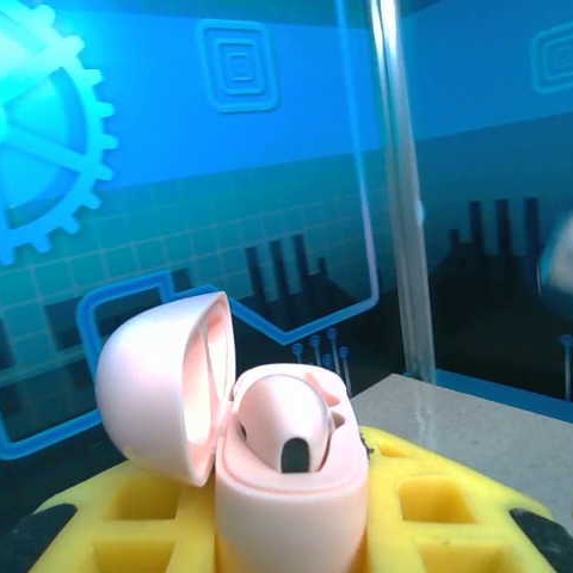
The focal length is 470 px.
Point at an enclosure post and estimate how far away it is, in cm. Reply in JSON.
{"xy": [398, 192], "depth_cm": 80.2}
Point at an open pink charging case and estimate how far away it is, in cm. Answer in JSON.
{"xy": [291, 501], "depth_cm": 5.3}
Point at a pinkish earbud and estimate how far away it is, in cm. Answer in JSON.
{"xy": [287, 427], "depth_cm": 5.8}
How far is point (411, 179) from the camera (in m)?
0.78
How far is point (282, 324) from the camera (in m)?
0.69
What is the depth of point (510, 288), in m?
0.71
